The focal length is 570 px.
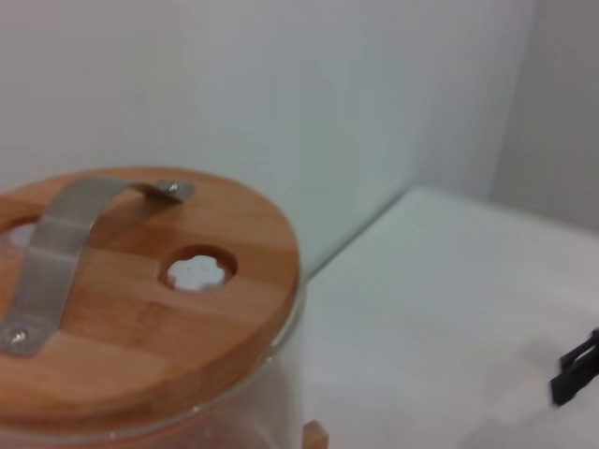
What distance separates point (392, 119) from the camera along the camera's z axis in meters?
0.712

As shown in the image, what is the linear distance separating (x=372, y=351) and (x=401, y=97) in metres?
0.316

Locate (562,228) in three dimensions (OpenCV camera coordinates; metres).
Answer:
(0.373, 0.002, 0.799)

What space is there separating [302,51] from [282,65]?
28 millimetres

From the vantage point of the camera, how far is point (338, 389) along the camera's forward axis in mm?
556

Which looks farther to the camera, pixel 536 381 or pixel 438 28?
pixel 438 28

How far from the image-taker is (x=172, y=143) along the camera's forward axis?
43.2cm

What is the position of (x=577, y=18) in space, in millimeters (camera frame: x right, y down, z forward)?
(456, -337, 925)

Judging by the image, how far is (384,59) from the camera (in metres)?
0.636

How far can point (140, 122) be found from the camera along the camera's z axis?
0.401 metres

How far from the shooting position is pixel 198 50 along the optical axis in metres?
0.421

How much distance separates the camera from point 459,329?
62.8cm

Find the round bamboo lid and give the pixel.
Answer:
(141, 290)

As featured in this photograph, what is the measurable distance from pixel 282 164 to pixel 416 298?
240mm

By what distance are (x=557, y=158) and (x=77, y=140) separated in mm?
904

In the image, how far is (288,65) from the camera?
50.8 centimetres

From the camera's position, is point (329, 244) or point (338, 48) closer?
point (338, 48)

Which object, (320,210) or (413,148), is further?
(413,148)
